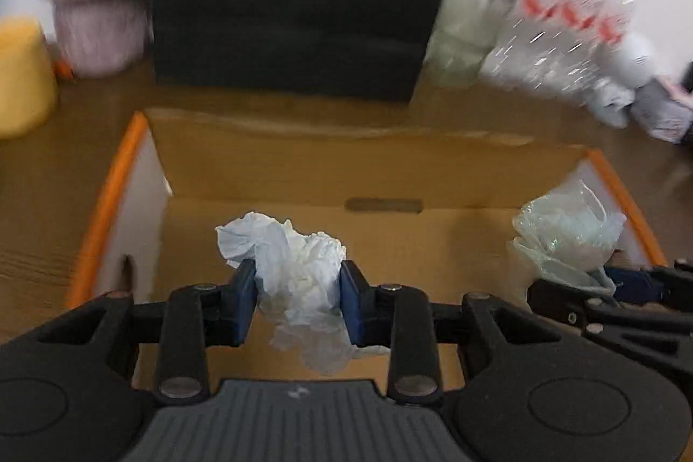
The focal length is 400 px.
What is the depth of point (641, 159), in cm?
39.7
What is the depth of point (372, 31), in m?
0.343
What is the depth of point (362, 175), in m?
0.263
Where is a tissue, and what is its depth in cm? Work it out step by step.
Pixel: (297, 268)
Opposite edges: (260, 311), (339, 267)
Apparent span = √((339 - 260)² + (311 - 267)²) = 90 px
True span ≈ 3.2 cm
Depth = focal length · true span / apparent span = 400 · 3.2 / 90 = 14.2 cm
